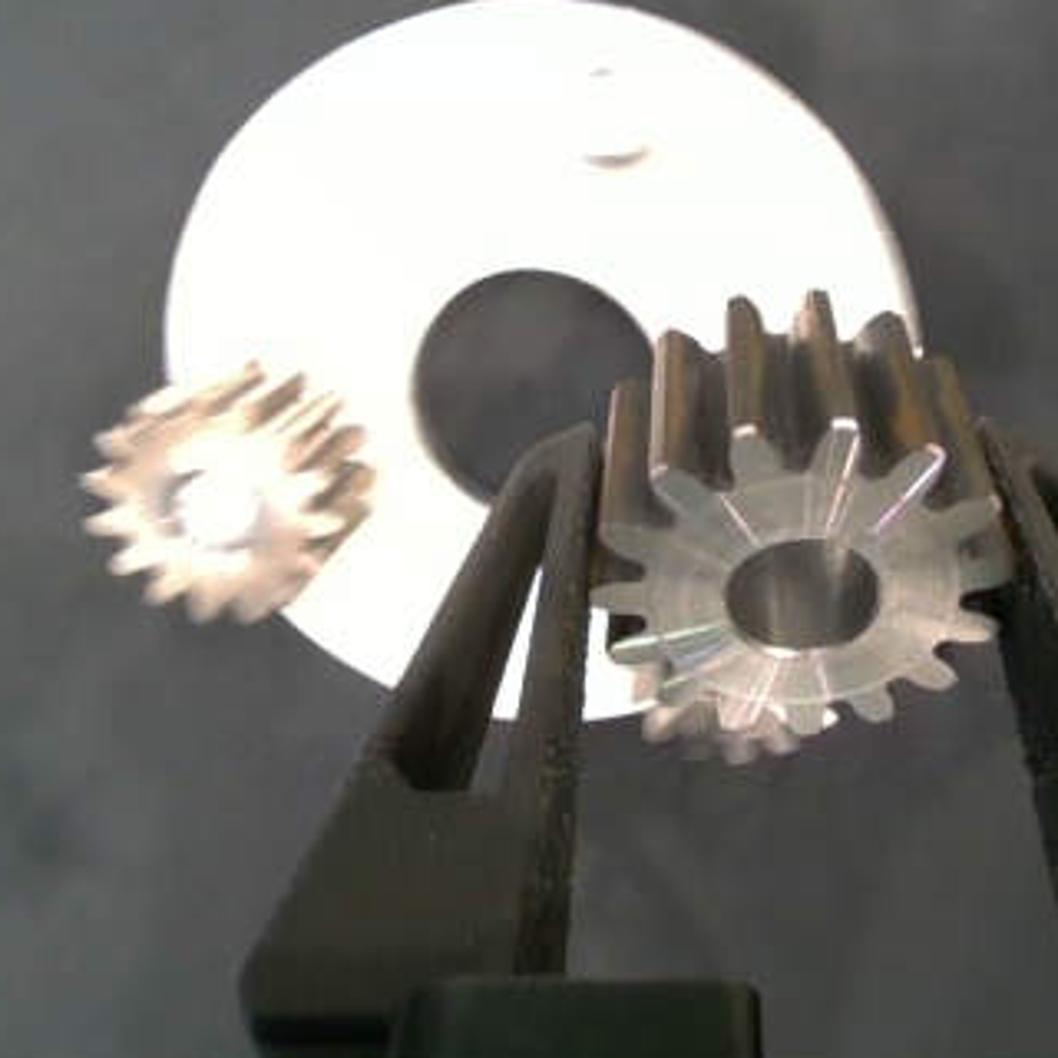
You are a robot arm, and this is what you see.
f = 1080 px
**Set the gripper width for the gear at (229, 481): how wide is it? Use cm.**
4.0 cm

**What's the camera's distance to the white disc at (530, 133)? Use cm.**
18.5 cm

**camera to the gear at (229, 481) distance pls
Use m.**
0.179 m

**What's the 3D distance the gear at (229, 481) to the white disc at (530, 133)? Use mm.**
78 mm

